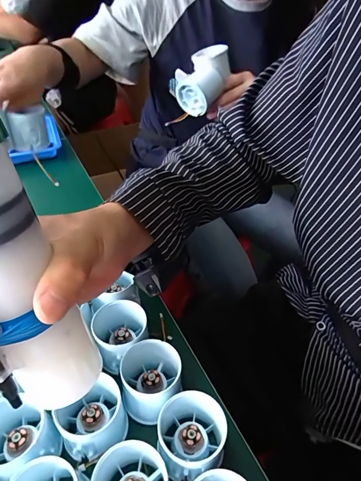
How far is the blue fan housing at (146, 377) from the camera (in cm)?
30.3
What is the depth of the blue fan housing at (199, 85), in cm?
53.0
